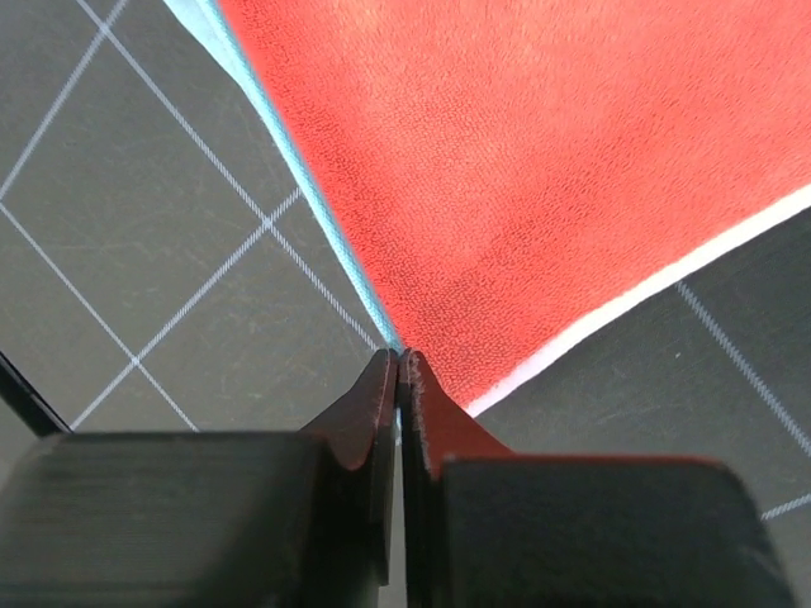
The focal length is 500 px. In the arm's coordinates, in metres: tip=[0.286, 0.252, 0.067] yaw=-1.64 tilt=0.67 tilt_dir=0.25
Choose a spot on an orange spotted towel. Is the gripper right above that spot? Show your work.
Orange spotted towel: pixel (525, 165)
Spot straight below the gripper: (424, 328)
Gap right in the image ≈ 0.033 m
Gap up in the image ≈ 0.058 m
Image right, in the arm's axes = (cos(yaw), sin(yaw)) = (cos(-1.64), sin(-1.64)) = (-0.069, -0.998)
Image up, in the arm's axes = (-sin(yaw), cos(yaw)) = (0.998, -0.069)
Move = gap right · image right + gap up · image up = 0.033 · (-0.069, -0.998) + 0.058 · (0.998, -0.069) = (0.056, -0.037) m
Goal = tip + move = (0.286, 0.252) + (0.056, -0.037) = (0.342, 0.215) m
Distance to move = √(0.056² + (-0.037)²) = 0.067 m
Lined up (within 0.02 m)? 0.067 ≥ 0.02, so no
